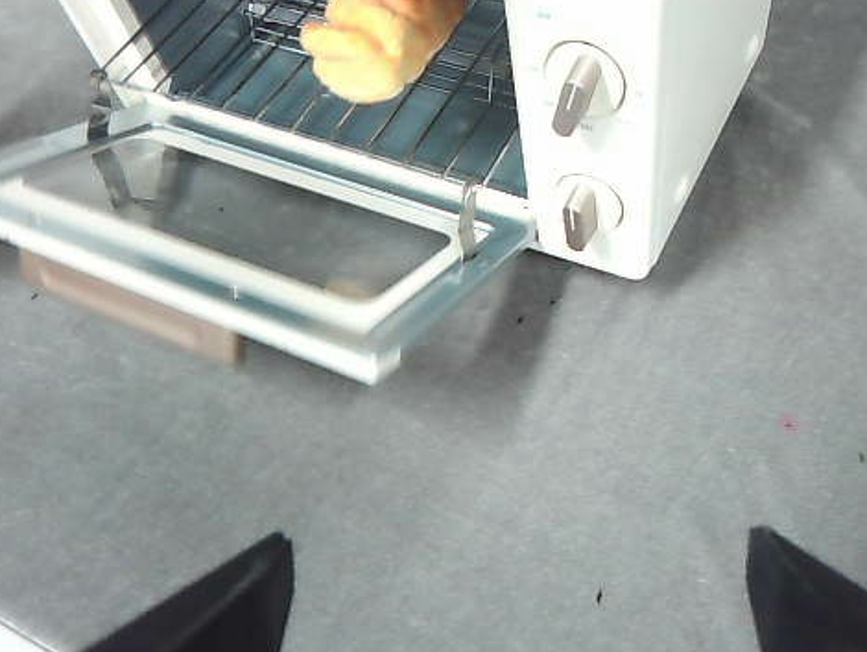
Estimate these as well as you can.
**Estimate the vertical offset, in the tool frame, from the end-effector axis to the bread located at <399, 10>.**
Up: 3.3 in

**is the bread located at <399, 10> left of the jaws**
Yes

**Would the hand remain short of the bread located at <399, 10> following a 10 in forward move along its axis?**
Yes

